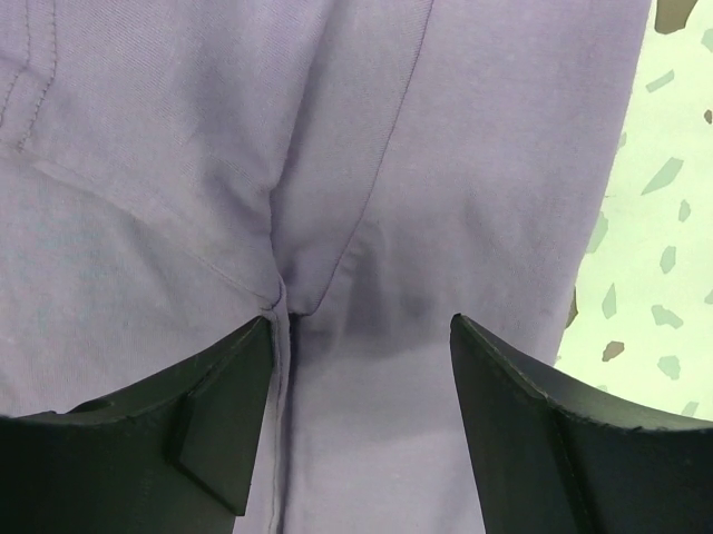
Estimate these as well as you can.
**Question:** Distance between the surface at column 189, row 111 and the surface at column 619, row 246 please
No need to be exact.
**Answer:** roughly 17 cm

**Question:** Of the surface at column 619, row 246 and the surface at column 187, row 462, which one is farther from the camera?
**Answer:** the surface at column 619, row 246

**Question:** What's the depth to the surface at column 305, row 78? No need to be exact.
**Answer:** roughly 14 cm

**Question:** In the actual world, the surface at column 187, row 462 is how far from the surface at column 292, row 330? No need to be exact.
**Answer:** roughly 9 cm

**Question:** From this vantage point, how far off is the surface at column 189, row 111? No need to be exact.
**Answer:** roughly 14 cm

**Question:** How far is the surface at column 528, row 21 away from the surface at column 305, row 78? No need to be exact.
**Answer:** roughly 8 cm

